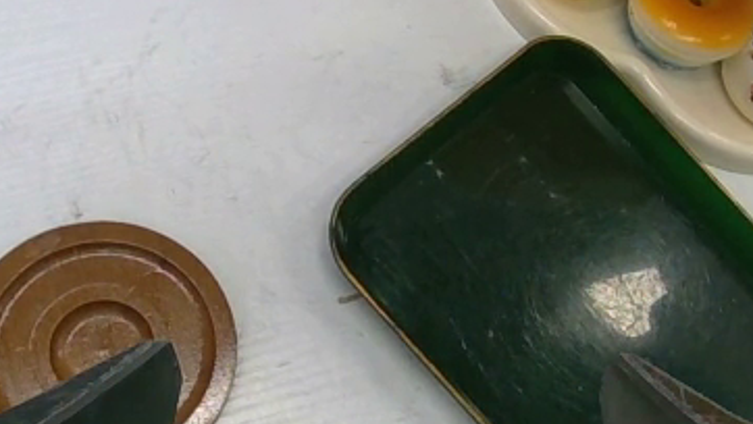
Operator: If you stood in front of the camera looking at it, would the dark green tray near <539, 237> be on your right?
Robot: no
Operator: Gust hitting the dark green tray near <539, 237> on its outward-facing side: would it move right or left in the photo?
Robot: left
